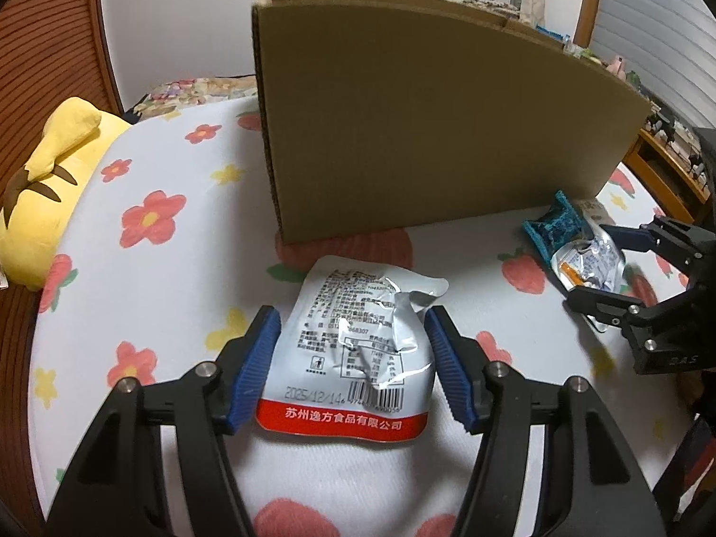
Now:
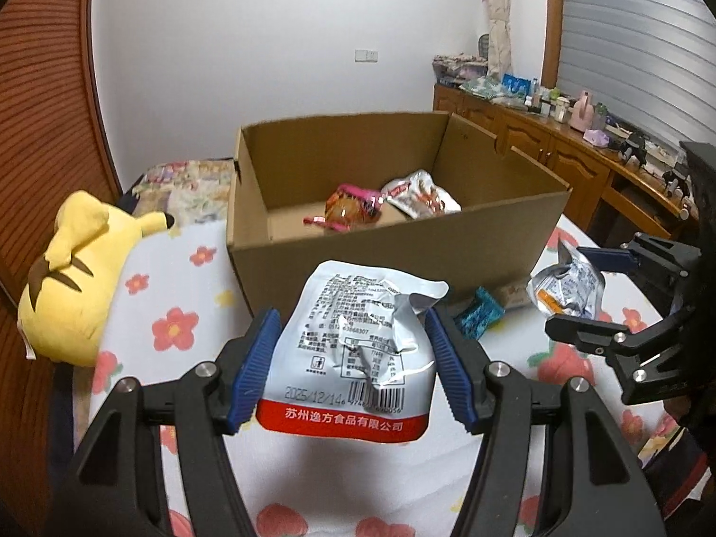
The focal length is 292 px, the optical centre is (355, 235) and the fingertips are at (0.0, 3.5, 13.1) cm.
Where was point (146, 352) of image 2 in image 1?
[110, 250]
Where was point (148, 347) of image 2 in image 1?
[114, 244]
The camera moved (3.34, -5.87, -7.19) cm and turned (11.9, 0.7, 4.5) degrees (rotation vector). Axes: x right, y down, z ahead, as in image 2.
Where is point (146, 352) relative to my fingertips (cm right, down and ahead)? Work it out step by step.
Match in image 1: (110, 250)
Lens distortion: too large to triangulate
Depth by eye ~ 20.7 cm
Right of the camera ~ -19.8 cm
Down from the camera ~ 11.1 cm
Offset = (right, down, depth) - fingertips = (-19.8, 11.1, 20.7) - (0.0, 3.5, 13.1) = (-19.8, 7.6, 7.6) cm
Between the fingers? no
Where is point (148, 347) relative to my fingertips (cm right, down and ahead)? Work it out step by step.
Match in image 1: (114, 244)
Lens distortion: too large to triangulate
Depth by eye ~ 21.1 cm
Right of the camera ~ -19.7 cm
Down from the camera ~ 10.7 cm
Offset = (right, down, depth) - fingertips = (-19.7, 10.7, 21.1) - (0.0, 3.5, 13.1) = (-19.7, 7.2, 8.0) cm
Between the fingers? no
